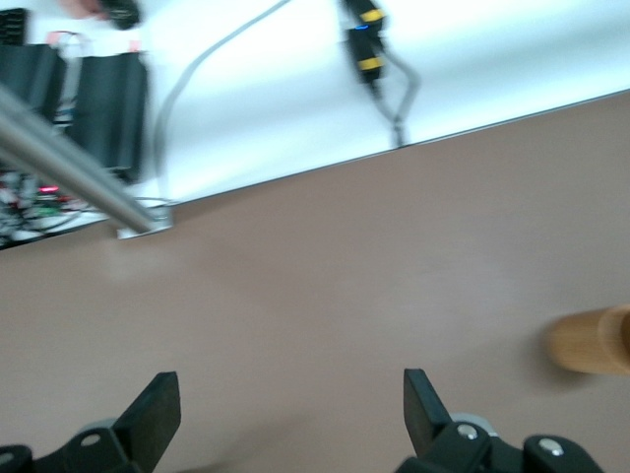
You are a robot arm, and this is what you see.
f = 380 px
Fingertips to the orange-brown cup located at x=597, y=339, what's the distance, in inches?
17.6 in.
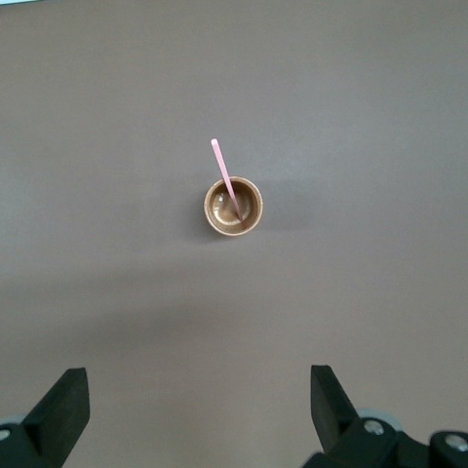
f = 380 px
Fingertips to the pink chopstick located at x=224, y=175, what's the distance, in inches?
14.8 in.
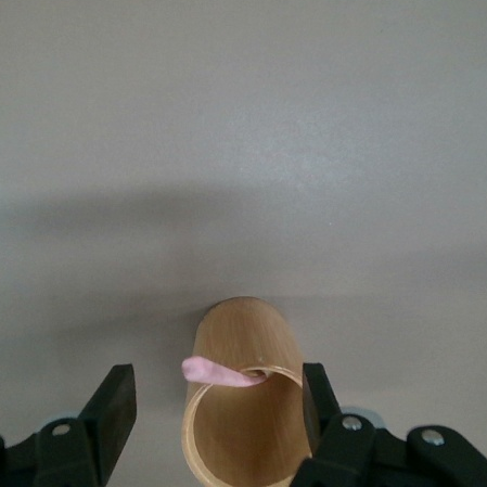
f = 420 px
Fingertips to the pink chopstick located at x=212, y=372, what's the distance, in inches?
2.9 in.
